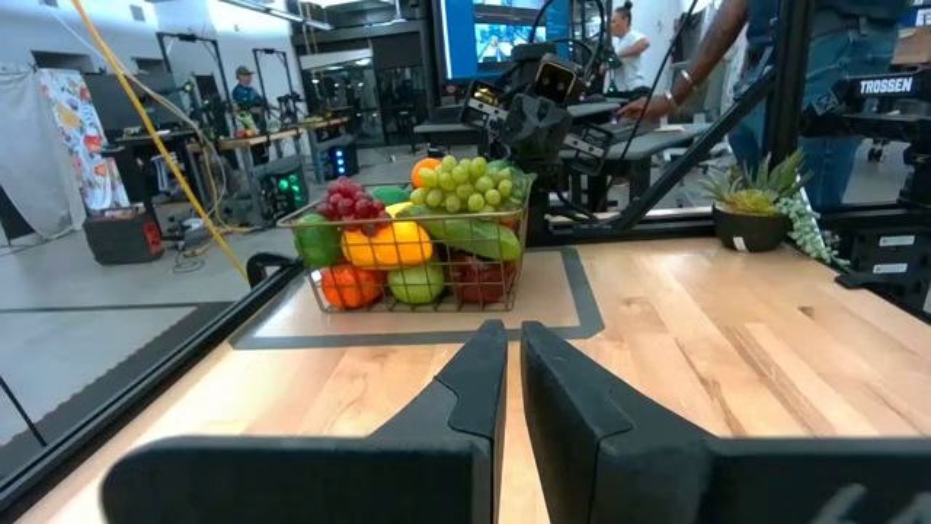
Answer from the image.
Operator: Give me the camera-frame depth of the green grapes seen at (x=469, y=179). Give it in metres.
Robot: Roughly 0.51 metres.
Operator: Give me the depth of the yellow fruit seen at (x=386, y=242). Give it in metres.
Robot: Roughly 0.52 metres.
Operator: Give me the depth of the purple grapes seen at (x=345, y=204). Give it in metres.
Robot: Roughly 0.53 metres.
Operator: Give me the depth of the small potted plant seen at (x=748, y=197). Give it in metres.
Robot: Roughly 0.63 metres.
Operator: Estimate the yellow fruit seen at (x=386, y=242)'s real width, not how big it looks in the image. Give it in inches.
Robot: About 2 inches across.
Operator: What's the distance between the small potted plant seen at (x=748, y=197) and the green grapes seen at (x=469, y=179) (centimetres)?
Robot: About 40 centimetres, straight-line.
